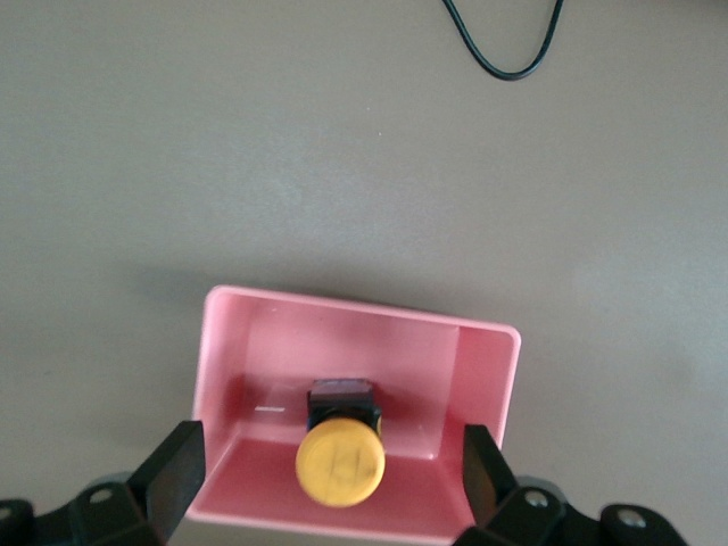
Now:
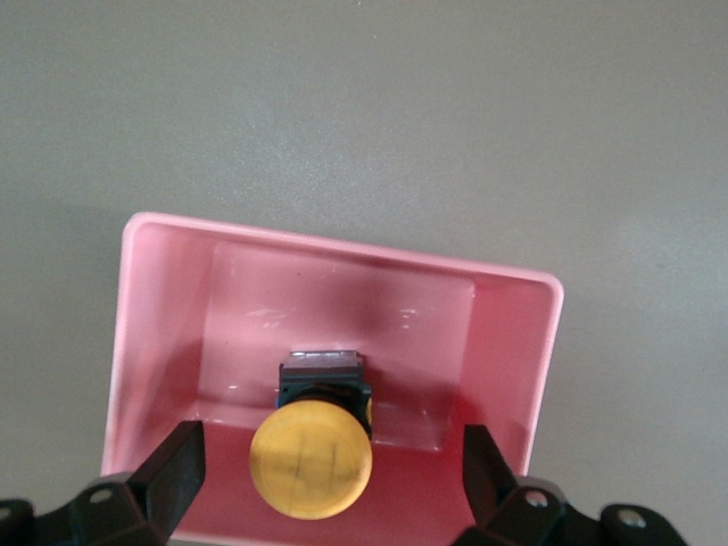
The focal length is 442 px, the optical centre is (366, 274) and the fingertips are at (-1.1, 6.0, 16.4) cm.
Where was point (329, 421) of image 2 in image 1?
[353, 434]
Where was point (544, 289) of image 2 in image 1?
[507, 337]
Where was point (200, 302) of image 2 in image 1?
[245, 341]
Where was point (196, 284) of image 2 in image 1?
[242, 329]
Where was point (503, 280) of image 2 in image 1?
[478, 328]
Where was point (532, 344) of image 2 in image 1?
[500, 375]
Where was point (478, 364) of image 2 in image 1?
[460, 389]
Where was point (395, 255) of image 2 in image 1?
[398, 313]
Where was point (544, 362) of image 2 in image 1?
[508, 389]
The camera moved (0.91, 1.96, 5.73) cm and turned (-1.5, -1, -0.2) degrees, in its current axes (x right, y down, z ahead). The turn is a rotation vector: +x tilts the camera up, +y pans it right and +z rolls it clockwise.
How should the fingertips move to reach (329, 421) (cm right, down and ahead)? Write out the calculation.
Same point in image 1: (353, 434)
Lens distortion: small
Without the rotation = (353, 434) rotated by (1.5, 1, 0.2) degrees = (360, 421)
Disparity in x = 360 - 329 = 31 px
Pixels from centre = 360 - 366 = -6 px
Depth = (focal length * move right - pixels from centre * move ahead) / disparity = (442 * 0.91 - (-6) * 5.73) / 31 = (402.22 - (-34.38)) / 31 = 436.6 / 31 = 14.1 cm
Right of the camera = (x - centre x) * depth / focal length = (329 - 366) * 14.1 / 442 = -1.2 cm
Down from the camera = (y - centre y) * depth / focal length = (421 - 274) * 14.1 / 442 = 4.7 cm
Offset = (right, down, depth) - fingertips = (-1.2, 4.7, 14.1) - (-1.1, 6.0, 16.4) = (-0.1, -1.3, -2.3) cm
Between the fingers? maybe
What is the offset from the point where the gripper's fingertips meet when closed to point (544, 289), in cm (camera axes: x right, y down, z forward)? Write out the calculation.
Same point in image 1: (507, 337)
Lens distortion: small
Without the rotation = (507, 337) rotated by (1.5, 1, 0.2) degrees = (515, 326)
Disparity in y = 326 - 289 = 37 px
Pixels from centre = 326 - 274 = 52 px
Depth = (focal length * move down - pixels from centre * move ahead) / disparity = (442 * 1.96 - 52 * 5.73) / 37 = (866.32 - 297.96) / 37 = 568.36 / 37 = 15.4 cm
Right of the camera = (x - centre x) * depth / focal length = (544 - 366) * 15.4 / 442 = 6.2 cm
Down from the camera = (y - centre y) * depth / focal length = (289 - 274) * 15.4 / 442 = 0.5 cm
Offset = (right, down, depth) - fingertips = (6.2, 0.5, 15.4) - (-1.1, 6.0, 16.4) = (7.3, -5.5, -1.0) cm
Between the fingers? no
